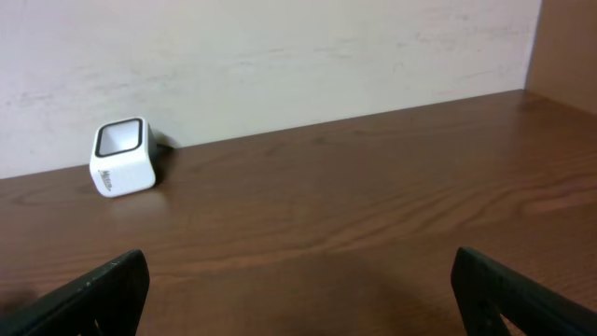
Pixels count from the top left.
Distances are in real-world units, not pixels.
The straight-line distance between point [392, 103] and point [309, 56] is 194 millimetres.
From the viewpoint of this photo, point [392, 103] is 607 millimetres away.
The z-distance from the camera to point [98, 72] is 515 millimetres.
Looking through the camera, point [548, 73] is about 567 millimetres away.
